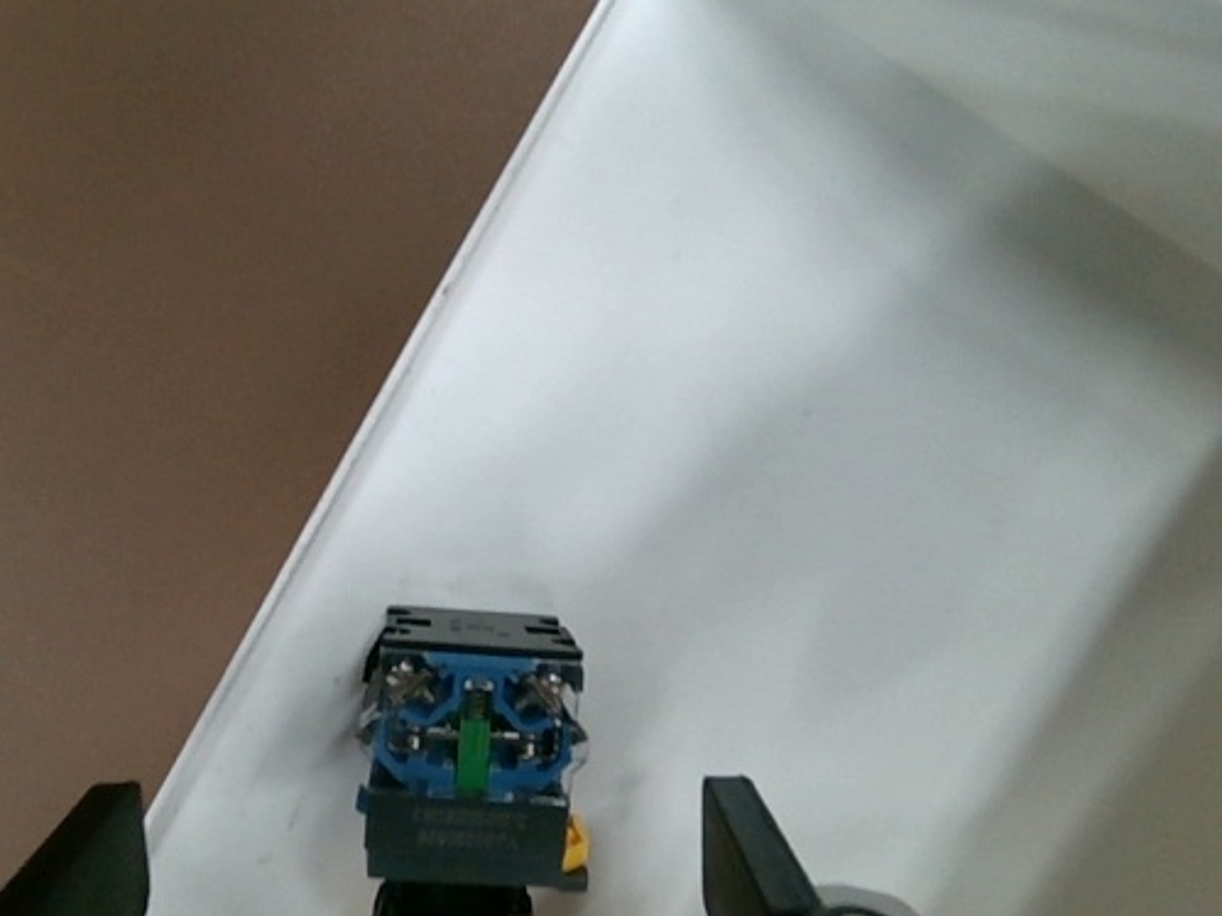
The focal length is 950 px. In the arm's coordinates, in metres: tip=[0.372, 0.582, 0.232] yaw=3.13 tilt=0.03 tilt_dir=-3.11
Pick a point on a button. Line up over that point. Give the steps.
Button: pixel (468, 804)
Spot straight below the gripper: (423, 794)
Gap right in the picture ≈ 0.007 m
Gap up in the picture ≈ 0.003 m
Picture right, in the arm's axes = (cos(yaw), sin(yaw)) = (cos(3.13), sin(3.13)) = (-1.000, 0.012)
Picture up, in the arm's axes = (-sin(yaw), cos(yaw)) = (-0.012, -1.000)
Move = gap right * picture right + gap up * picture up = 0.007 * (-1.000, 0.012) + 0.003 * (-0.012, -1.000) = (-0.007, -0.003) m
New position = tip + move = (0.372, 0.582) + (-0.007, -0.003) = (0.365, 0.579) m
Distance to move = sqrt((-0.007)^2 + (-0.003)^2) = 0.008 m
Already lined up (within 0.02 m)? 0.008 < 0.02, so yes
